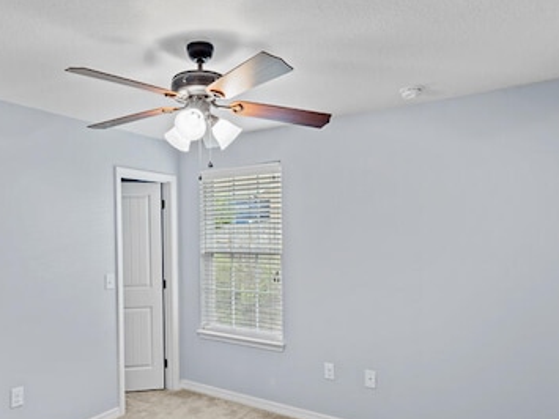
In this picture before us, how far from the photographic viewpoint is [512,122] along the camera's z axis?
3.06 metres

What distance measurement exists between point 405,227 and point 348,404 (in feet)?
4.71

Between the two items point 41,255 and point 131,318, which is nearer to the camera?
point 41,255

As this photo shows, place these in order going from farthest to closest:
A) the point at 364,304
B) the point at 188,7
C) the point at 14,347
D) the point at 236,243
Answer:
the point at 236,243
the point at 364,304
the point at 14,347
the point at 188,7

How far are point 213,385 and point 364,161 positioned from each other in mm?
2482

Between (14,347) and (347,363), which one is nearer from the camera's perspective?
(14,347)

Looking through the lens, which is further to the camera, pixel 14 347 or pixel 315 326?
pixel 315 326

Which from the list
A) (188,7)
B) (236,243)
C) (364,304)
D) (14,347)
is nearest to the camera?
(188,7)

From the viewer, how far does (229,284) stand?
425 centimetres

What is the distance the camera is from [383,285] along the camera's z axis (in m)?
3.44

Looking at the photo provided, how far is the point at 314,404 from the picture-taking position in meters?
3.67

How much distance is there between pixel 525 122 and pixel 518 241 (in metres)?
0.74

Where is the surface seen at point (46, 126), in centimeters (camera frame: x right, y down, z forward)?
(-173, -61, 323)

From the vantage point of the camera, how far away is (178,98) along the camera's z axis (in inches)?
86.6

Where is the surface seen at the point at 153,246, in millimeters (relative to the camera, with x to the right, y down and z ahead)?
(-1258, 372, 4367)

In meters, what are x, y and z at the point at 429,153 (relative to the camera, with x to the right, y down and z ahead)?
(1.01, -0.37, 3.32)

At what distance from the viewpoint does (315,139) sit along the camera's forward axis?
3753 millimetres

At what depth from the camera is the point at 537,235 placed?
297 cm

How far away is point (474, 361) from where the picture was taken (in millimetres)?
3097

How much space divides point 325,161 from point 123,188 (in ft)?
6.42

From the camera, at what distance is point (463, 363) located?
313cm

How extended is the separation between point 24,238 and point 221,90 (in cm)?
195

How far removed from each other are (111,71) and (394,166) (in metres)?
2.05
